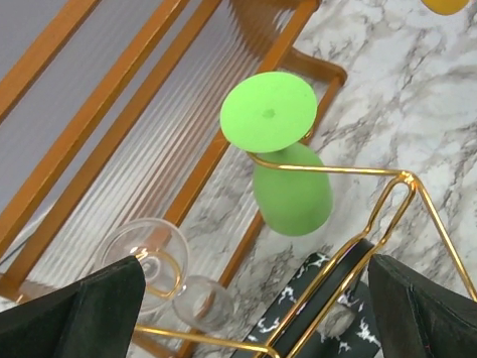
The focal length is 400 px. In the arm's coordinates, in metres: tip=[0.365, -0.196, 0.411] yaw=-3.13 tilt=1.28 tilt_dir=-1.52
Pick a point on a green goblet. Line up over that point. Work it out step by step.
Green goblet: at (269, 111)
Spot straight below the gripper: (284, 312)
Offset right in the image: about -0.008 m
Offset up in the image: about 0.150 m
Image right, in the arm's axes = (cos(yaw), sin(yaw)) = (cos(-3.13), sin(-3.13)) = (-1.000, -0.012)
Image up, in the arm's axes = (-sin(yaw), cos(yaw)) = (0.012, -1.000)
Move = offset right * image right + offset up * image up = -0.008 * (-1.000, -0.012) + 0.150 * (0.012, -1.000) = (0.010, -0.150) m
Goal = tip + move = (0.365, -0.196) + (0.010, -0.150) = (0.375, -0.346) m
Distance to move = sqrt(0.010^2 + (-0.150)^2) = 0.150 m
Lined up to begin with (within 0.02 m)? 0.150 >= 0.02, so no
